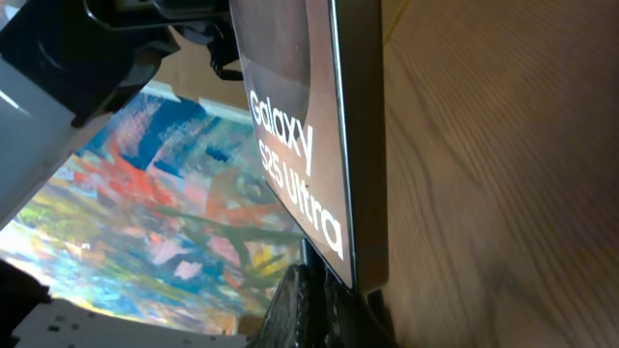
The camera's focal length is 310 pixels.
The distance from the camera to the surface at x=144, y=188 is 916 mm.
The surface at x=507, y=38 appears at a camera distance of 318 mm.
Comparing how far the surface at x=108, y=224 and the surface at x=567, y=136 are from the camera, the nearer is the surface at x=567, y=136.
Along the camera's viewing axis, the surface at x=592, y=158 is 216 mm out.
